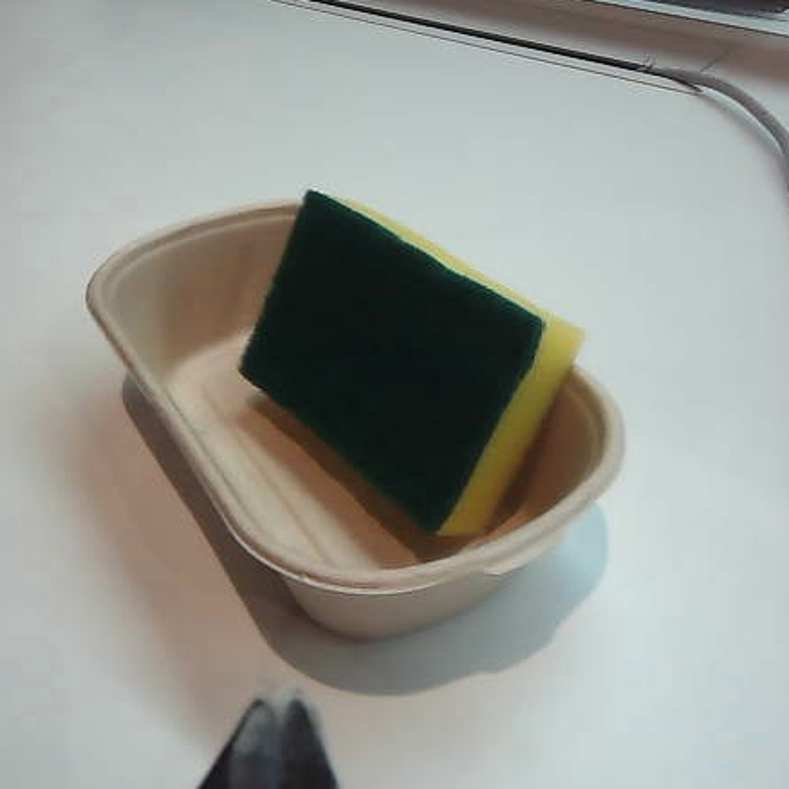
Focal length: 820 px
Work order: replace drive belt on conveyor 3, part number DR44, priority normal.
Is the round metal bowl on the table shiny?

It's not metal; it's a matte beige tray.

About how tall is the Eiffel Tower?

About 330 metres.

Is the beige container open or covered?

The beige container is open, with no lid on it.

How far is the sponge located at <394, 372> displaced sideways from the gripper fingers in centimetres? Round it. Positive means left.

-2

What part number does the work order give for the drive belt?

The work order gives the part number as DR44.

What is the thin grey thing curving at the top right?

It looks like a cable.

